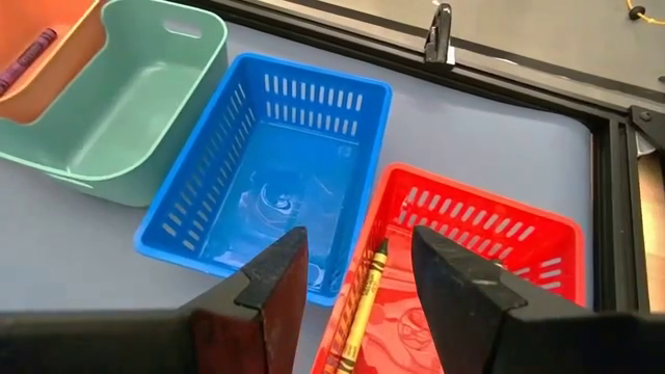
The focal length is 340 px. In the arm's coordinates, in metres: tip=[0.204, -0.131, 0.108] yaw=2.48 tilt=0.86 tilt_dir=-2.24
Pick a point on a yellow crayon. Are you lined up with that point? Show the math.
Yellow crayon: pixel (363, 305)
Spot straight below the gripper: (353, 286)
Offset right in the picture ≈ 0.008 m
Offset up in the picture ≈ -0.002 m
Picture right, in the arm's axes = (cos(yaw), sin(yaw)) = (cos(2.48), sin(2.48)) = (-0.789, 0.614)
Picture up, in the arm's axes = (-sin(yaw), cos(yaw)) = (-0.614, -0.789)
Move = offset right · picture right + offset up · picture up = 0.008 · (-0.789, 0.614) + (-0.002) · (-0.614, -0.789) = (-0.005, 0.006) m
New position = tip + move = (0.204, -0.131) + (-0.005, 0.006) = (0.199, -0.125) m
Length of the move = √((-0.005)² + 0.006²) = 0.008 m
Lined up (within 0.02 m)? 0.008 < 0.02, so yes
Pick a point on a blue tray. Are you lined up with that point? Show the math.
Blue tray: pixel (276, 178)
Spot straight below the gripper: (353, 286)
Offset right in the picture ≈ -0.052 m
Offset up in the picture ≈ 0.091 m
Picture right, in the arm's axes = (cos(yaw), sin(yaw)) = (cos(2.48), sin(2.48)) = (-0.789, 0.614)
Picture up, in the arm's axes = (-sin(yaw), cos(yaw)) = (-0.614, -0.789)
Move = offset right · picture right + offset up · picture up = -0.052 · (-0.789, 0.614) + 0.091 · (-0.614, -0.789) = (-0.015, -0.104) m
New position = tip + move = (0.204, -0.131) + (-0.015, -0.104) = (0.189, -0.235) m
Length of the move = √((-0.015)² + (-0.104)²) = 0.105 m
Lined up (within 0.02 m)? 0.105 ≥ 0.02, so no
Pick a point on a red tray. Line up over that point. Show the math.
Red tray: pixel (399, 320)
Spot straight below the gripper: (353, 286)
Offset right in the picture ≈ 0.032 m
Offset up in the picture ≈ -0.010 m
Picture right, in the arm's axes = (cos(yaw), sin(yaw)) = (cos(2.48), sin(2.48)) = (-0.789, 0.614)
Picture up, in the arm's axes = (-sin(yaw), cos(yaw)) = (-0.614, -0.789)
Move = offset right · picture right + offset up · picture up = 0.032 · (-0.789, 0.614) + (-0.010) · (-0.614, -0.789) = (-0.019, 0.028) m
New position = tip + move = (0.204, -0.131) + (-0.019, 0.028) = (0.185, -0.103) m
Length of the move = √((-0.019)² + 0.028²) = 0.034 m
Already lined up (within 0.02 m)? 0.034 ≥ 0.02, so no
